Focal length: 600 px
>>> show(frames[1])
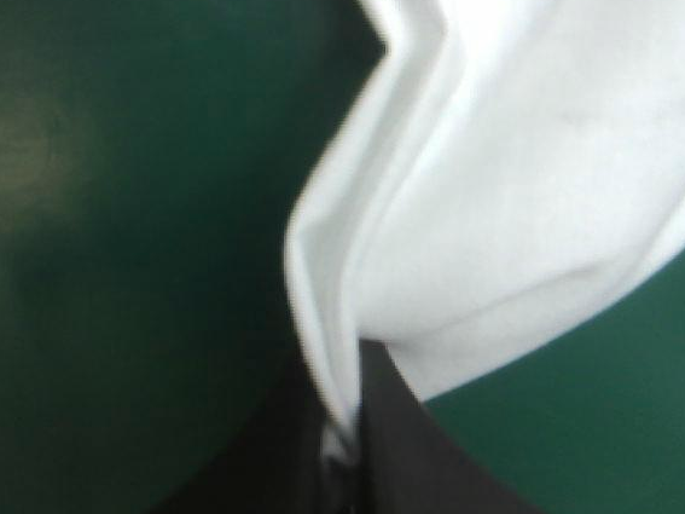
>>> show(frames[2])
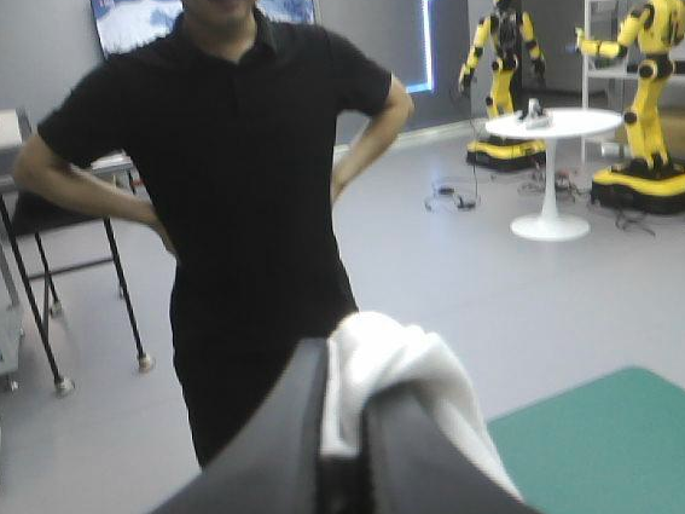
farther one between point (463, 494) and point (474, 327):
Point (474, 327).
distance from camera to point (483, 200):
436 cm.
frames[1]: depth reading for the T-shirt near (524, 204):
12 cm.
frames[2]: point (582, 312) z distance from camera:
278 cm.
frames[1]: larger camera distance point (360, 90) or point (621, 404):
Point (621, 404).
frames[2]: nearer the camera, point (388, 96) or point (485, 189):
Point (388, 96).
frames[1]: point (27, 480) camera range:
13 cm.
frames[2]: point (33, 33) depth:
473 cm.
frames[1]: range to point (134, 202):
11 cm.
